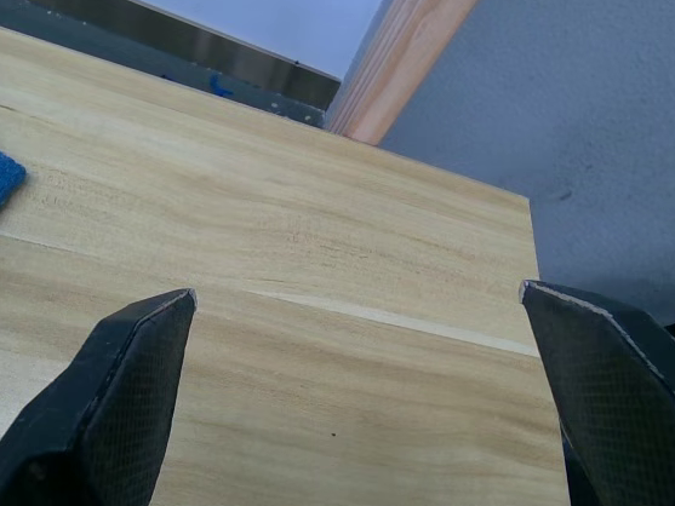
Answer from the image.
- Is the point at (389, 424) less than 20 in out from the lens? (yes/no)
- Yes
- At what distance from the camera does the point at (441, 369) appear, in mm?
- 195 mm
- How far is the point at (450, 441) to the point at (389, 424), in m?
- 0.025 m
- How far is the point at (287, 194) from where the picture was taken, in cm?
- 21.4 cm
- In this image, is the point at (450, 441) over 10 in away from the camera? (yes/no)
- No
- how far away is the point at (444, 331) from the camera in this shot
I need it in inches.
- 8.1 in
